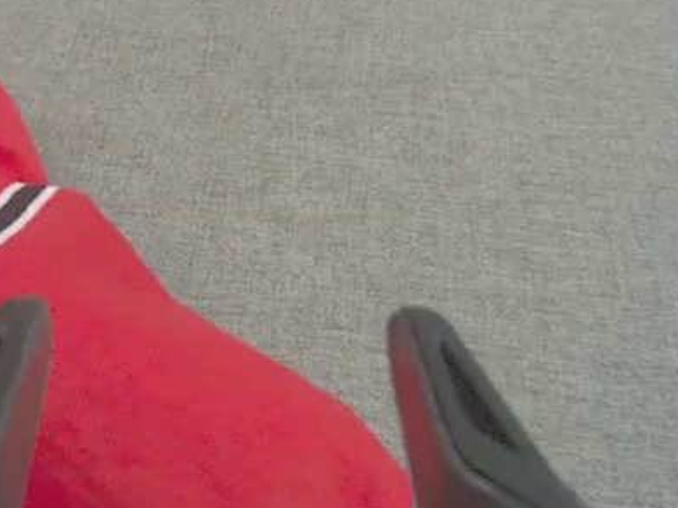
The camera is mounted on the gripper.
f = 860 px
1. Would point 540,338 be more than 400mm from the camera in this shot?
No
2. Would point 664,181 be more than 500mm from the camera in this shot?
No
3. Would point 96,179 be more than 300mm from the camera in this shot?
No
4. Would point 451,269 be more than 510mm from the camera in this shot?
No
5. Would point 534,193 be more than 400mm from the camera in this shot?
No
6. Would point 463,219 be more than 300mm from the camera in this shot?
No
